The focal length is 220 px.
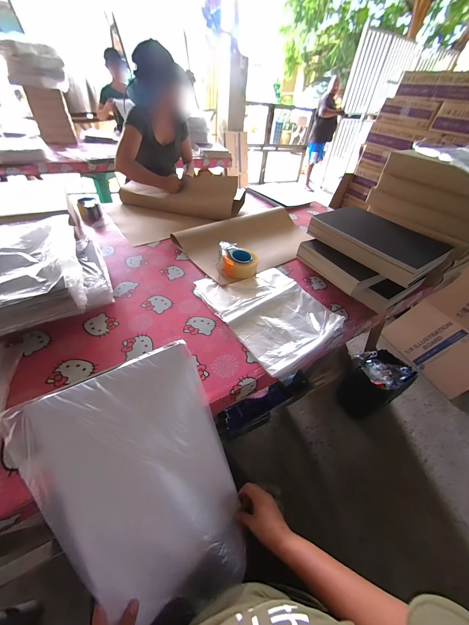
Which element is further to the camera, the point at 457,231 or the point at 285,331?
the point at 457,231

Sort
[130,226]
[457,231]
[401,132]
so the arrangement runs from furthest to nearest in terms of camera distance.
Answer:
[401,132] > [130,226] > [457,231]

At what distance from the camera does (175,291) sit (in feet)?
2.432

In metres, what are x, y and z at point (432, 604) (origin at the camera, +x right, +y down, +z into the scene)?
(0.189, 0.279, 0.215)

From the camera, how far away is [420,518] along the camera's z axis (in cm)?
101.0

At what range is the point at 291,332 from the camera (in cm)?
64.6

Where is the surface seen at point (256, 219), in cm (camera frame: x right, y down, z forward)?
(11.0, -46.4, 111.9)

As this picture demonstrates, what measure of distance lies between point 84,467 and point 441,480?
65.43 inches

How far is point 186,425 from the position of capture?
417mm

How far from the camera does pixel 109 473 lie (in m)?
0.344

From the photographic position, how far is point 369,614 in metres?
0.287

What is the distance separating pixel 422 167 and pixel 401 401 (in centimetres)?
133.4

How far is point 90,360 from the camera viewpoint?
1.786ft

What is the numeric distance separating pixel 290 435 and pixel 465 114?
206.6 cm

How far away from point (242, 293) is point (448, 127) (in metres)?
1.778

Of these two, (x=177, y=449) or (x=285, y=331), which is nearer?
(x=177, y=449)

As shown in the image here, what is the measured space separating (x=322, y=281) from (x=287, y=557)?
0.747 metres

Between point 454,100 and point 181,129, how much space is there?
159.8 centimetres

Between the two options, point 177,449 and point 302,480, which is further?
point 302,480

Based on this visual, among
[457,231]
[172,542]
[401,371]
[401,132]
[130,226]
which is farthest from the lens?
[401,132]

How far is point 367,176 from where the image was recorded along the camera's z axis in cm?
178.9

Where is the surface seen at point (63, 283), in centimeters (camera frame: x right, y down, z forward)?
(-39.6, -6.7, 52.1)

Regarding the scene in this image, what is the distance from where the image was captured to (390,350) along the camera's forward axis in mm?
1748
